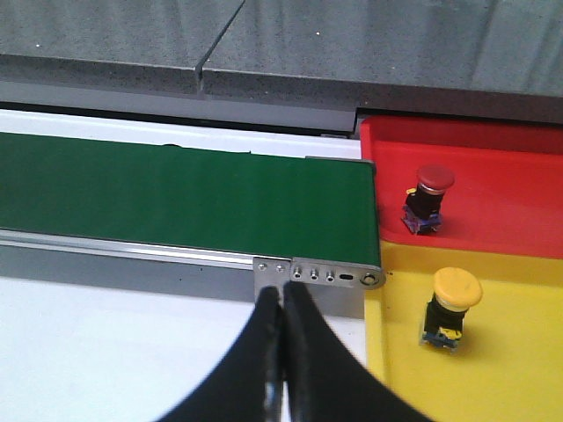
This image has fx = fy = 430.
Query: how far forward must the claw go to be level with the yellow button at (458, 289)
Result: ~19.8 centimetres.
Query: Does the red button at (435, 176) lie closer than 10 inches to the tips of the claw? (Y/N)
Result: N.
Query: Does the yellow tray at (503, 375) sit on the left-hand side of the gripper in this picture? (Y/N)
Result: N.
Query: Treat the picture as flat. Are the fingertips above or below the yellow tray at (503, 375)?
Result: Above.
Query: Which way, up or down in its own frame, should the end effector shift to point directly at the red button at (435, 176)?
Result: Down.
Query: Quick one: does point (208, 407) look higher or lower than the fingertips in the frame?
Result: Lower.
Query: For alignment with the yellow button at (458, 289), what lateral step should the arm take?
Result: Right by 13.6 centimetres.
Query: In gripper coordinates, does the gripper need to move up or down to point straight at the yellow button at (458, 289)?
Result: Down.
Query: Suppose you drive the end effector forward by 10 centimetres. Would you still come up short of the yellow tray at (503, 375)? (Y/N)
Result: Y.
